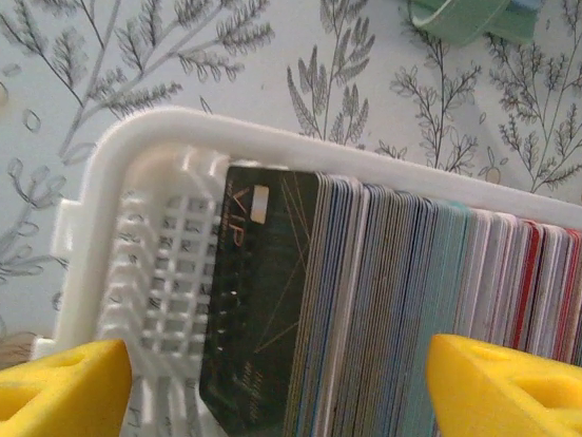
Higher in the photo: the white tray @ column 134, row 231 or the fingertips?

the white tray @ column 134, row 231

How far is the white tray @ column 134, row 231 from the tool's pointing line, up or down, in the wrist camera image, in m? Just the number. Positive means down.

-0.003

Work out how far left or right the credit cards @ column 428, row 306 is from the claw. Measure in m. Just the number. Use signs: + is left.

-0.042

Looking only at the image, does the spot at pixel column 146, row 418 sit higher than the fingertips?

no

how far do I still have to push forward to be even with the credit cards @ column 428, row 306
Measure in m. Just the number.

0.022

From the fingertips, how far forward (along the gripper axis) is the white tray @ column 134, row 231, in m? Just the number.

0.053

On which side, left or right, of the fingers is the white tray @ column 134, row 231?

left

